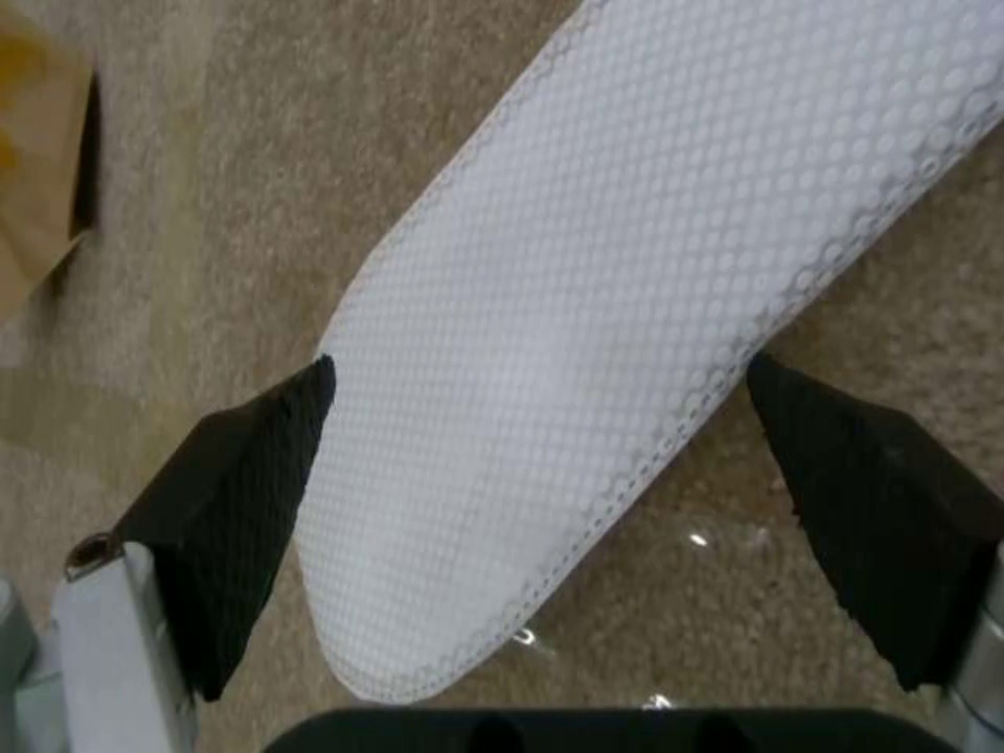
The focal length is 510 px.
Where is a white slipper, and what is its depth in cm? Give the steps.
Position in the image: (647, 282)
Opposite edges: (465, 144), (728, 394)
Apparent span = sqrt((728 - 465)^2 + (394 - 144)^2) = 363 px
True span: about 10.0 cm
Depth = focal length * true span / apparent span = 510 * 10.0 / 363 = 14.0 cm
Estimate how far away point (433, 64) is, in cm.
18.2
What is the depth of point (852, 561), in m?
0.087
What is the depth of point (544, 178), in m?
0.152
